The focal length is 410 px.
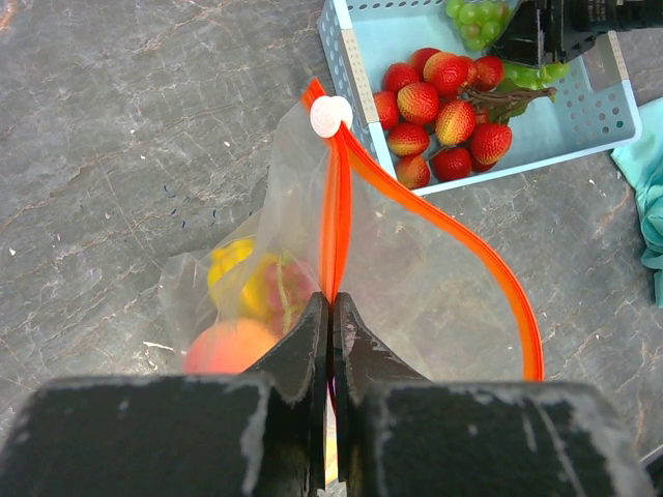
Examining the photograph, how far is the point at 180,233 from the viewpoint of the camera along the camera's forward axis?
350 millimetres

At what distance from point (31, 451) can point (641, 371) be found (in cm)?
61.1

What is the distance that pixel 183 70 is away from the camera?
365 millimetres

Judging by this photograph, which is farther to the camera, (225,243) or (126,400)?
(225,243)

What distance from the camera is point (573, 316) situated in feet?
1.512

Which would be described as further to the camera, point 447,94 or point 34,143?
point 447,94

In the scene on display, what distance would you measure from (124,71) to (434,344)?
1.257 ft

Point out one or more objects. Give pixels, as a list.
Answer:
- white slider (330, 115)

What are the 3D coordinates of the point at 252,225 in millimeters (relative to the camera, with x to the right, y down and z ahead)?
(-77, -20, 365)

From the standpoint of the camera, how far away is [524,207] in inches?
18.00

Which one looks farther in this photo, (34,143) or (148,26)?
(148,26)

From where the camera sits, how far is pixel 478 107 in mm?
375

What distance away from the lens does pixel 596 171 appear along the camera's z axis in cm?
49.4

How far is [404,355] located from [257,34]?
34.3 cm

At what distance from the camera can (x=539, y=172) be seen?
1.538 feet

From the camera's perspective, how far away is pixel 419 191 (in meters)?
0.324

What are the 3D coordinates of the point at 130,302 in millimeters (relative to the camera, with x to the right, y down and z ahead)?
(-172, 46, 333)
